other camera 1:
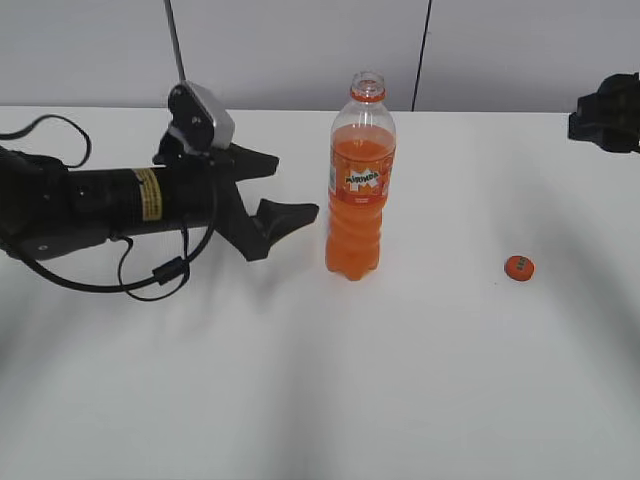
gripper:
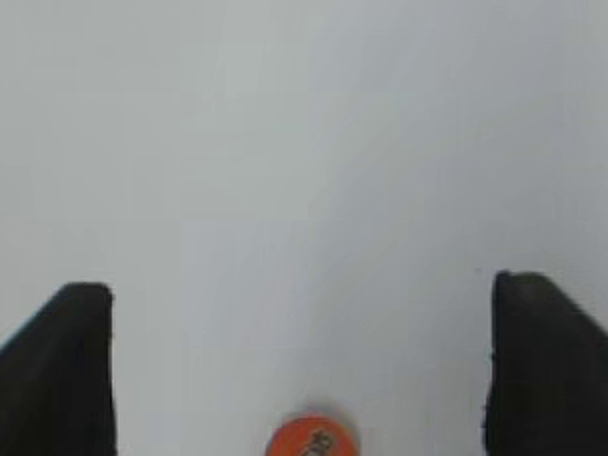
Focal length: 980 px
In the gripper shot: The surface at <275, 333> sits 32 centimetres from the camera.
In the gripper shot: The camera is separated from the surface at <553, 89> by 35 centimetres.
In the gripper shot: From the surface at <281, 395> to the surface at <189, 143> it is 9 centimetres.
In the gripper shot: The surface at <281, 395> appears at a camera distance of 32 centimetres.
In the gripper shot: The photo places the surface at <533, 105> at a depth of 34 centimetres.
